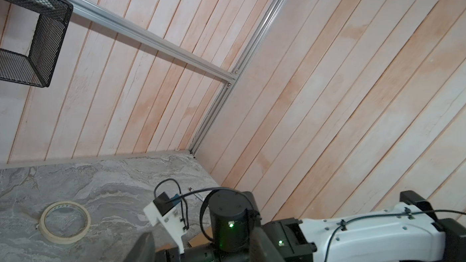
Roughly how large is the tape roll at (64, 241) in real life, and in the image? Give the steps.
Physical size ≈ 8.9 cm
Opposite edges: (64, 201), (64, 244)
Apparent size = 244 - 201 = 43 px
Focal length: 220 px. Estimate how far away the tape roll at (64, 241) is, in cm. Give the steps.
Distance = focal length × physical size / apparent size = 220 × 8.9 / 43 = 45.5 cm
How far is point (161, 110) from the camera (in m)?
0.81
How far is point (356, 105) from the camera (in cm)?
75.7
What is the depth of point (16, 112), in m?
0.48
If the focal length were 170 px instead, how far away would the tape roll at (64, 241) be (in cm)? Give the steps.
Distance = focal length × physical size / apparent size = 170 × 8.9 / 43 = 35.2 cm
